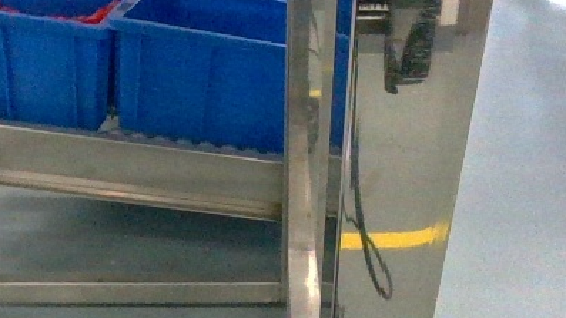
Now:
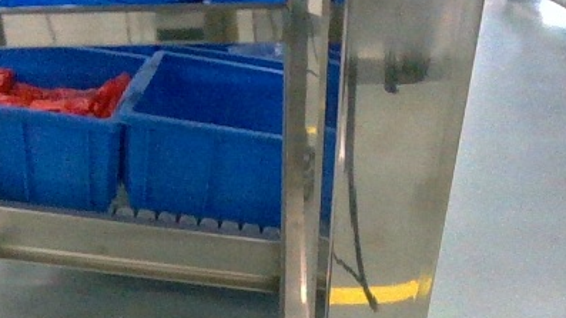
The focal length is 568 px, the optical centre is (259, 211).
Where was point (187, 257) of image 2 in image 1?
[183, 181]
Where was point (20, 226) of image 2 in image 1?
[1, 144]
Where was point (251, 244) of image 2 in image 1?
[252, 165]
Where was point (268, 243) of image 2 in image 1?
[271, 163]
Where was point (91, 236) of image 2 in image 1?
[79, 156]
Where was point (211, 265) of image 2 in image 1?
[209, 191]
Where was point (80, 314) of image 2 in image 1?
[69, 258]
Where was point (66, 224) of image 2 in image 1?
[51, 143]
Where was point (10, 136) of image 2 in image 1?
out of view
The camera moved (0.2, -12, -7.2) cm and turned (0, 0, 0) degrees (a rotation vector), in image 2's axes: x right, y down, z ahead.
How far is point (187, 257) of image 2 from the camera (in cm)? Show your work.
Same point in image 1: (183, 181)
Lens distortion: small
Corrected for the turn = (183, 181) rotated by (0, 0, 0) degrees = (183, 181)
Parallax in y = 181 − 257 = -76 px
Pixels from centre = 181 − 211 = -30 px
Depth = (focal length × move down − pixels from centre × move ahead) ÷ parallax = (568 × (-12) − (-30) × (-7.2)) ÷ (-76) = (-6816 − 216) ÷ (-76) = -7032 ÷ (-76) = 92.5 cm
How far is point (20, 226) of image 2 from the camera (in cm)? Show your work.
Same point in image 1: (1, 144)
Lens distortion: small
Corrected for the turn = (1, 144) rotated by (0, 0, 0) degrees = (1, 144)
Parallax in y = 144 − 226 = -82 px
Pixels from centre = 144 − 211 = -67 px
Depth = (focal length × move down − pixels from centre × move ahead) ÷ parallax = (568 × (-12) − (-67) × (-7.2)) ÷ (-82) = (-6816 − 482.4) ÷ (-82) = -7298.4 ÷ (-82) = 89.0 cm
